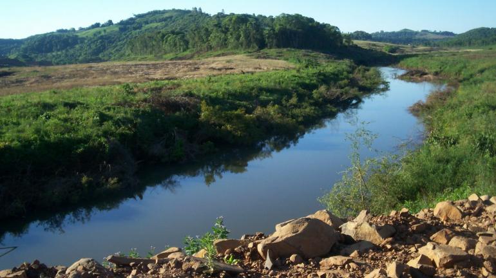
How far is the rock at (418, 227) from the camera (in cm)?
637.9
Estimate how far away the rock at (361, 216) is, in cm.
692.6
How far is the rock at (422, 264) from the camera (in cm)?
503.1
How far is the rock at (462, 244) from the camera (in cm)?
561.7
